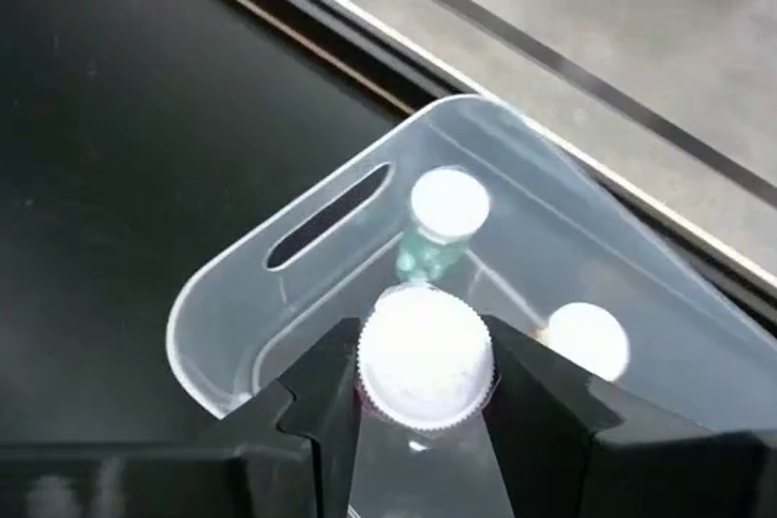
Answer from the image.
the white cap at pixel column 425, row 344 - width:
2.5 cm
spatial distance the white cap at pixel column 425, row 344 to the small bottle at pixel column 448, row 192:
9.2 cm
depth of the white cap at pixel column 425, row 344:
8.5 cm
